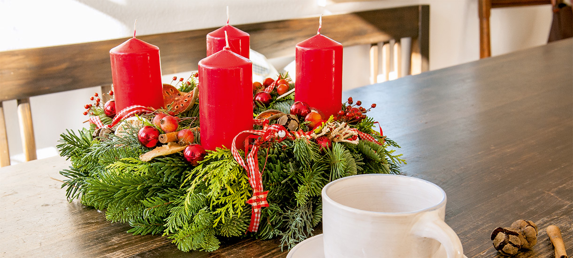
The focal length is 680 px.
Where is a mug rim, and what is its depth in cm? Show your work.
Position in the image: (382, 213)
Edge pixels: (321, 194), (446, 198)
Size in the image = √((446 - 321)² + (198 - 194)²) = 125 px
Physical size ≈ 10.4 cm
Distance = focal length · physical size / size in the image = 680 · 10.4 / 125 = 56.6 cm
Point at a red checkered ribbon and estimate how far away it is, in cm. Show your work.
Position in the image: (255, 171)
Edge pixels: (251, 231), (260, 130)
Size in the image = √((260 - 251)² + (231 - 130)²) = 101 px
Physical size ≈ 10.6 cm
Distance = focal length · physical size / size in the image = 680 · 10.6 / 101 = 71.4 cm
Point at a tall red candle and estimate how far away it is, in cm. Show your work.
Position in the image: (224, 98)
Edge pixels: (220, 146), (229, 42)
Size in the image = √((229 - 220)² + (146 - 42)²) = 104 px
Physical size ≈ 11.3 cm
Distance = focal length · physical size / size in the image = 680 · 11.3 / 104 = 73.9 cm
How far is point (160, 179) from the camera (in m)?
0.744
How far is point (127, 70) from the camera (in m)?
0.833
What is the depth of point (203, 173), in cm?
72.0
